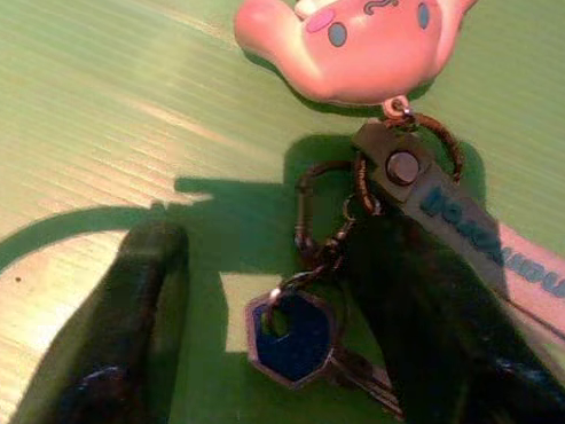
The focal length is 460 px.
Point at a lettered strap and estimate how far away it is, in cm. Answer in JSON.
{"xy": [496, 243], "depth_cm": 10.1}
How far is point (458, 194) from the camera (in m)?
0.102
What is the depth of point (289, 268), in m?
0.106
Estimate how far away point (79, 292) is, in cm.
10.5
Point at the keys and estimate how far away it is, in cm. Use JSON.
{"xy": [300, 337], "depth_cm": 9.8}
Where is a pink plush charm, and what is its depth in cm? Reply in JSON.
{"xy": [367, 28], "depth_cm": 9.3}
